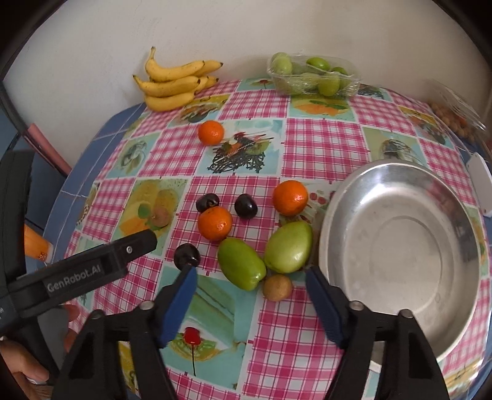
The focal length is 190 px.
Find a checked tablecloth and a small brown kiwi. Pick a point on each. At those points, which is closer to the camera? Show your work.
Checked tablecloth: at (323, 144), depth ≈ 23.8 cm
Small brown kiwi: at (277, 287), depth ≈ 15.0 cm
Compare the depths: 15.0 < 23.8
Answer: small brown kiwi
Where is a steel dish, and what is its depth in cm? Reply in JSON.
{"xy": [399, 246], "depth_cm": 15.8}
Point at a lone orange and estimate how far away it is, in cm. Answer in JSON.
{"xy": [210, 132], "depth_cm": 25.4}
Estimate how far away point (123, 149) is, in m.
0.352
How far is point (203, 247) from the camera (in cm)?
20.6
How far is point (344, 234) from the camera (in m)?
0.175
